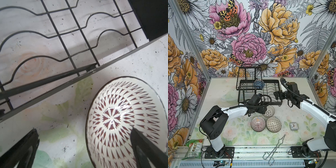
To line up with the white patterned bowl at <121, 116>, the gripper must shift right.
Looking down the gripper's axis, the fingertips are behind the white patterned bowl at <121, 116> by 5.5 cm.
